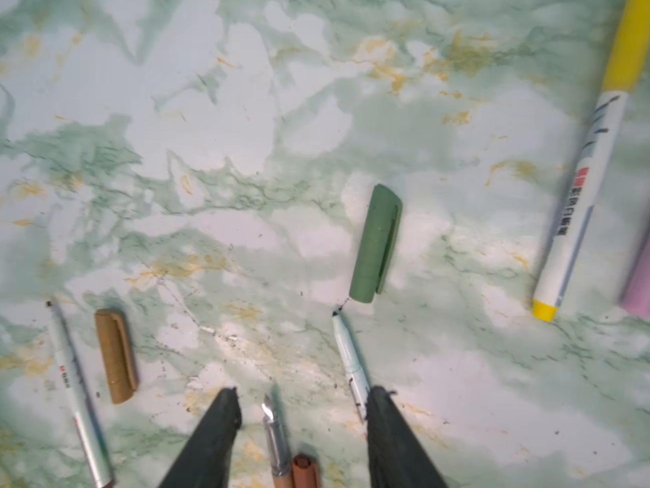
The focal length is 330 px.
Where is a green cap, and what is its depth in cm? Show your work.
Pixel: (380, 228)
Opposite edges: (363, 302), (389, 190)
Size in the image = √((389 − 363)² + (302 − 190)²) = 115 px
Actual size ≈ 5.6 cm
Depth = focal length × actual size ÷ size in the image = 330 × 5.6 ÷ 115 = 16.1 cm
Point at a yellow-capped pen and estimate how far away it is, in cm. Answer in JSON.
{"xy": [644, 3], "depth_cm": 13.8}
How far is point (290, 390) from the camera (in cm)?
20.0
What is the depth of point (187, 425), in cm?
21.9
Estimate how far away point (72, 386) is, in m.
0.229
